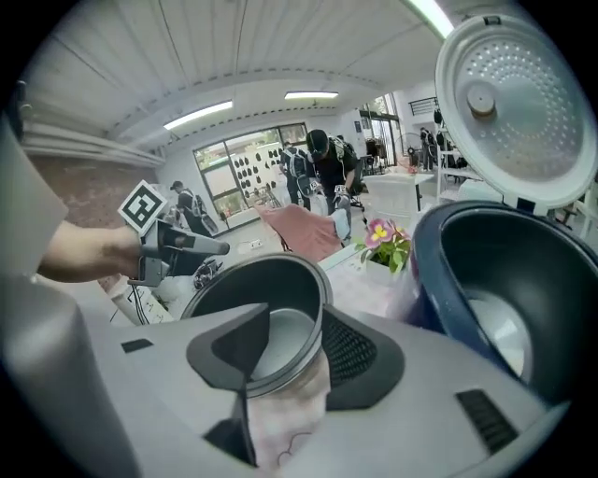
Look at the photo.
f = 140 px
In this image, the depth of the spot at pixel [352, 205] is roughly 290 cm.
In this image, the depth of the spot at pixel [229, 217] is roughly 392 cm.
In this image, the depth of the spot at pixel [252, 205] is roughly 429 cm.
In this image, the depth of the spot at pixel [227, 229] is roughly 389 cm.
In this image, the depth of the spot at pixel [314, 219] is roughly 108 cm.
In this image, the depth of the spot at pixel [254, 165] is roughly 389 cm.
